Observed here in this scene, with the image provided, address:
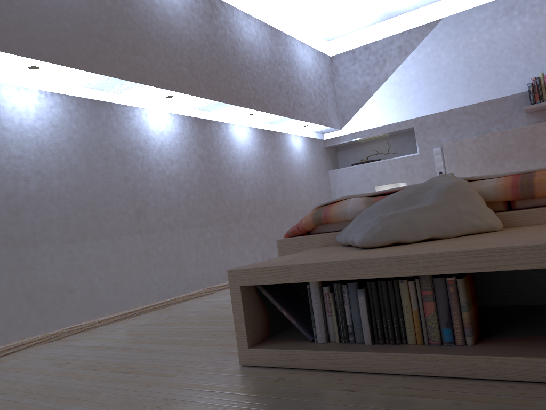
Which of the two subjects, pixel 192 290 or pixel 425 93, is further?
pixel 425 93

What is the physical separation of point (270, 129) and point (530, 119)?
7.70 feet

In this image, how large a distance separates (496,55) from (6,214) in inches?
166

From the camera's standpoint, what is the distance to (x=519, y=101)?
429 centimetres

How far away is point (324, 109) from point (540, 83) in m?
1.97

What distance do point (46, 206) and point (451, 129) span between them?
3.71m

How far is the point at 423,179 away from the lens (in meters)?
4.78

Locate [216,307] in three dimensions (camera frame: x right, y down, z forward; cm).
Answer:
(-33, 59, 275)

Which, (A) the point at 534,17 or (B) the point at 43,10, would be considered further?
(A) the point at 534,17

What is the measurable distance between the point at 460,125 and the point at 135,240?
3.29 metres

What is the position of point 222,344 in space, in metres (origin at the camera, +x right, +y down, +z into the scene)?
(-0.19, 0.54, 1.81)

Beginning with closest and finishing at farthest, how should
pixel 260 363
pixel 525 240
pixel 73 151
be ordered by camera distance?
pixel 525 240 < pixel 260 363 < pixel 73 151

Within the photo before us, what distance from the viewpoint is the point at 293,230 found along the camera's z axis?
2210 mm

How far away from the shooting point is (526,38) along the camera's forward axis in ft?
13.9

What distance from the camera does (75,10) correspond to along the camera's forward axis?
8.25ft

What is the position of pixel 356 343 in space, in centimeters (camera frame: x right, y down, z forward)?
(24, 40, 136)

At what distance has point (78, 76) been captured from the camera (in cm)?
257

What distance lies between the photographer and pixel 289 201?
14.9 ft

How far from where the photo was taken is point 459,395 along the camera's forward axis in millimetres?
1035

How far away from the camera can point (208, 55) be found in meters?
3.42

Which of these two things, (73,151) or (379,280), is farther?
(73,151)

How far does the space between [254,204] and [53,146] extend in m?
1.83

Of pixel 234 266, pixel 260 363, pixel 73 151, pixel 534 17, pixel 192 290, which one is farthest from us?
pixel 534 17
